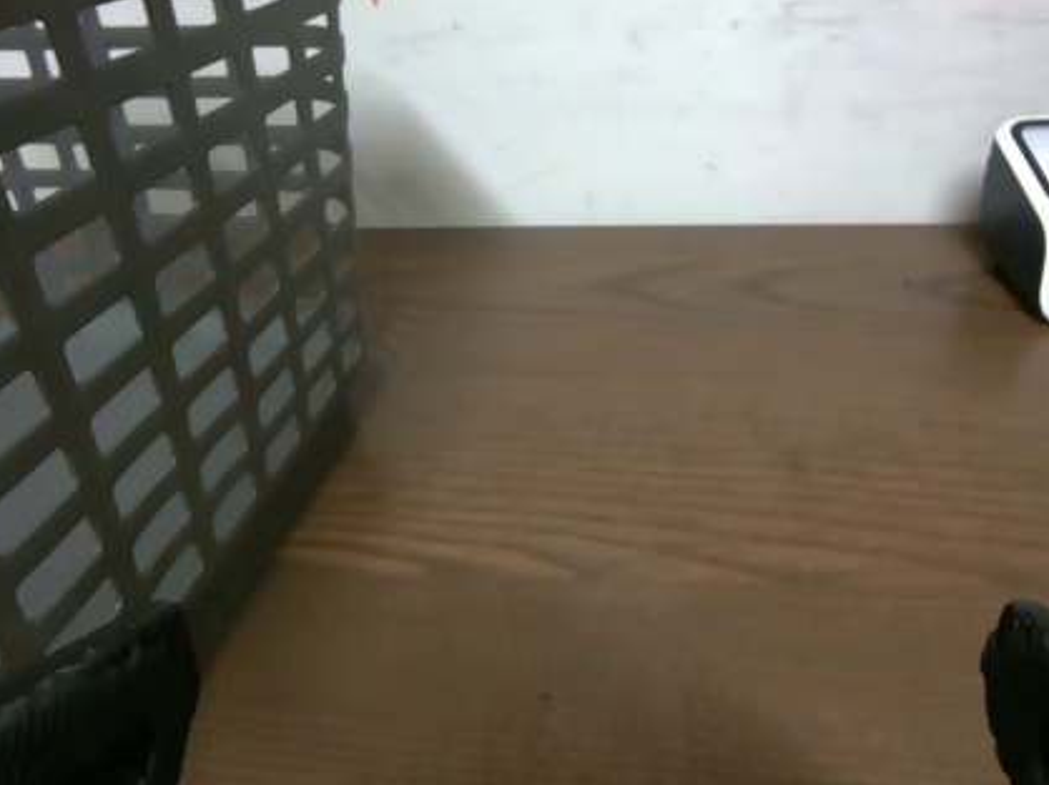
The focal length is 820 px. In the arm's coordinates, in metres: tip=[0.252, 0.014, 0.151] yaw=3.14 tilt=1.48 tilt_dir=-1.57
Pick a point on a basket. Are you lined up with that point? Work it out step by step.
Basket: at (26, 287)
Where the gripper would land if lowered straight down: below the picture
Error right in the picture ~ -0.123 m
Error up in the picture ~ 0.099 m
Picture right, in the arm's axes = (cos(yaw), sin(yaw)) = (cos(3.14), sin(3.14)) = (-1.000, 0.002)
Picture up, in the arm's axes = (-sin(yaw), cos(yaw)) = (-0.002, -1.000)
Move = error right * picture right + error up * picture up = -0.123 * (-1.000, 0.002) + 0.099 * (-0.002, -1.000) = (0.123, -0.099) m
Target = tip + move = (0.252, 0.014) + (0.123, -0.099) = (0.375, -0.085) m
Distance to move = sqrt(0.123**2 + (-0.099)**2) = 0.158 m
Lined up (within 0.02 m)? 0.158 >= 0.02, so no
